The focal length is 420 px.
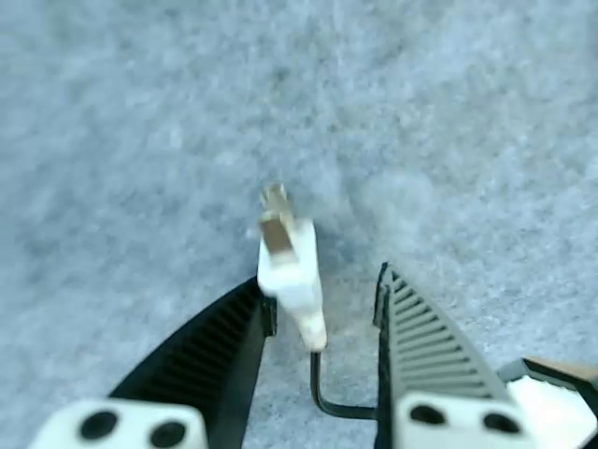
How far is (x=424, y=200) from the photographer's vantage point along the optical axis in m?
0.119

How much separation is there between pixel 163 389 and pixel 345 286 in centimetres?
7.0

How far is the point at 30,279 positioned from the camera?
4.45 inches

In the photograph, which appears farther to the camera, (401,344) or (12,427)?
(12,427)

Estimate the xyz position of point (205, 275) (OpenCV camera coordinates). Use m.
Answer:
(-0.027, 0.015, 0.123)

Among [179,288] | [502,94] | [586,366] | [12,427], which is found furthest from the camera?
[586,366]

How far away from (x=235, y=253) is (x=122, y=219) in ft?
0.101

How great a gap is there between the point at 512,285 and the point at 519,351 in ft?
0.161

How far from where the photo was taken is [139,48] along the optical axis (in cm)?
8.0

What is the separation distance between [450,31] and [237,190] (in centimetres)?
5.9

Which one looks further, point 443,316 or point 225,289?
point 225,289

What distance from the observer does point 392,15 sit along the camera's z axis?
3.31 inches

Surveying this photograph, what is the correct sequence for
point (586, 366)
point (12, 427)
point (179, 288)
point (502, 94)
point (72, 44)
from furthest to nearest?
1. point (586, 366)
2. point (12, 427)
3. point (179, 288)
4. point (502, 94)
5. point (72, 44)

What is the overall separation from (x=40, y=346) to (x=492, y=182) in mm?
144

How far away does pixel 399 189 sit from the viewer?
0.114 metres

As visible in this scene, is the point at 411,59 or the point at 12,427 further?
the point at 12,427

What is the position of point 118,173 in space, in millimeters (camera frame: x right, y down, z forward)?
(-41, -12, 97)

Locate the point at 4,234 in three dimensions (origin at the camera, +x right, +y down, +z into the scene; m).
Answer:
(-0.072, 0.002, 0.103)

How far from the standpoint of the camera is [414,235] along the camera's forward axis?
0.416ft

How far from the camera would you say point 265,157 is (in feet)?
0.330

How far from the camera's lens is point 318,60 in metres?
0.087

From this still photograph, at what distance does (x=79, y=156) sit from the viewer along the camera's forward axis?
3.65 inches

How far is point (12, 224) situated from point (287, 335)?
0.291ft
